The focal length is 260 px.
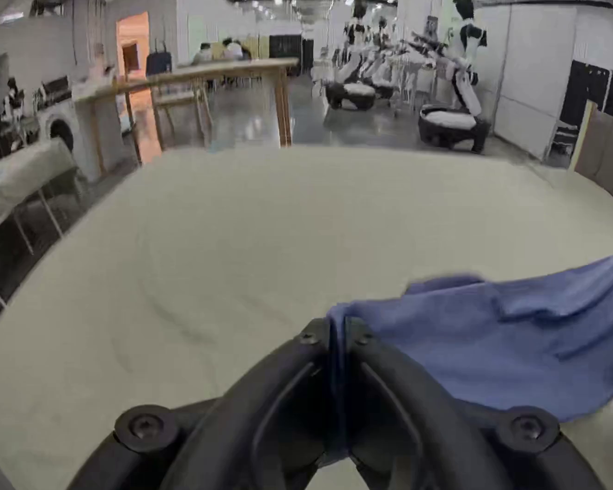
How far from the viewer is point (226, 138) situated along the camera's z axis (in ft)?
8.368

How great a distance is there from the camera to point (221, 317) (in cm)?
40.0

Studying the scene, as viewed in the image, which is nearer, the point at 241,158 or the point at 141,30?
the point at 241,158

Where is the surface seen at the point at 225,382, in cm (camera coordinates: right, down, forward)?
(-11.1, 18.5, 31.8)

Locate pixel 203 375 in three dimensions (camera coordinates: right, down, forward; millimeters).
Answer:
(-145, 182, 324)

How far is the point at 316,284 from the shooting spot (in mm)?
449

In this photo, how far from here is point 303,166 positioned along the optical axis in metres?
0.819

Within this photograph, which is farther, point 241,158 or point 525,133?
point 525,133

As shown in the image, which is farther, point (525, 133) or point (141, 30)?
point (141, 30)

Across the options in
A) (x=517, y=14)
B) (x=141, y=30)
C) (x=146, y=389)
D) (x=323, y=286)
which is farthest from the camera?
(x=141, y=30)

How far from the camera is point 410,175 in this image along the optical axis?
0.769 m

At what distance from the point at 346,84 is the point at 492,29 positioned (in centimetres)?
218.7

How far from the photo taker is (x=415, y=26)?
3668 mm

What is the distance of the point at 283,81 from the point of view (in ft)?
4.592

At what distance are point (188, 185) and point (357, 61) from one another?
329.0 centimetres

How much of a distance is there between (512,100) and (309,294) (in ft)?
11.004

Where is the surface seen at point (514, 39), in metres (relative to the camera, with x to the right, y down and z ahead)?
(2.350, -2.293, 1.666)

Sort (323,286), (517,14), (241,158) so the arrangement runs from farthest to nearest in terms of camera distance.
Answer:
(517,14) → (241,158) → (323,286)

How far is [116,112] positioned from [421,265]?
274.6 cm

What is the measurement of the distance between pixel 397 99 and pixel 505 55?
209.9cm

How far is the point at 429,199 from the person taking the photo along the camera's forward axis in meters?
0.651

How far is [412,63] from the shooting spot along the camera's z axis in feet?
9.359

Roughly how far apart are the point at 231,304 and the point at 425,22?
5.999m
